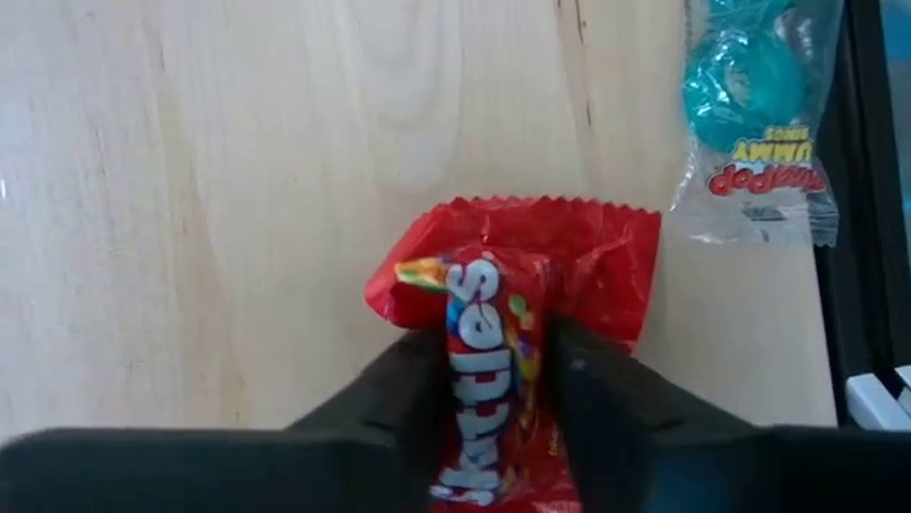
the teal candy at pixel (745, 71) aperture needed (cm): 2.3
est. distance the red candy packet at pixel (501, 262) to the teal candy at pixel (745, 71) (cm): 6.2
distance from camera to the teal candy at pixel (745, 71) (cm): 8.9
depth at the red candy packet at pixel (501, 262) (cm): 8.1
